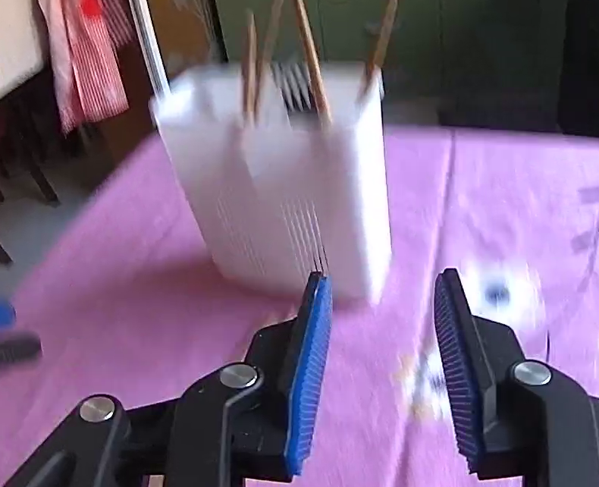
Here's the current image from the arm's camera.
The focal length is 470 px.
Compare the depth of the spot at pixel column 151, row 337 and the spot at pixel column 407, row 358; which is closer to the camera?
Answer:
the spot at pixel column 407, row 358
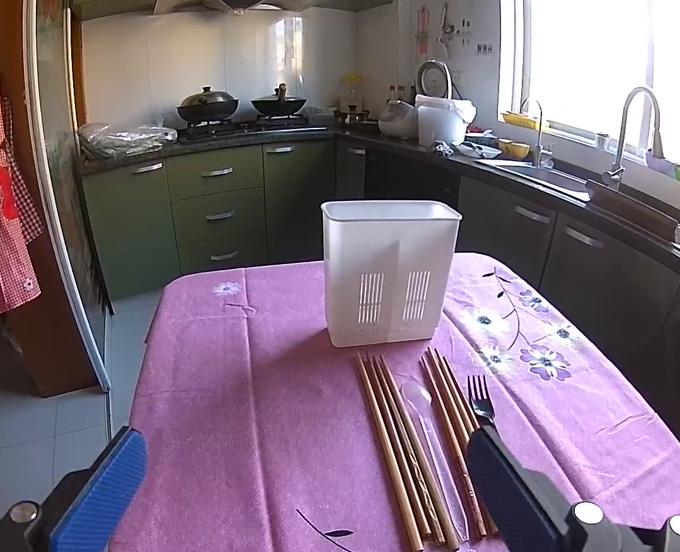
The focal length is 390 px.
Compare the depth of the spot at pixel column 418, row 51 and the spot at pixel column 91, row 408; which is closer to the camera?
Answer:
the spot at pixel column 91, row 408
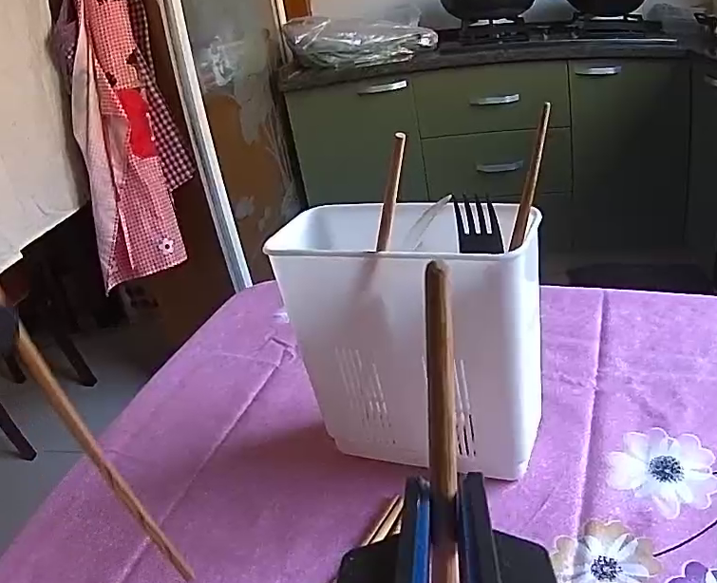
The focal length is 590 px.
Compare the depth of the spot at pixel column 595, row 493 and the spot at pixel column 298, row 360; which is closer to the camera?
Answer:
the spot at pixel column 595, row 493
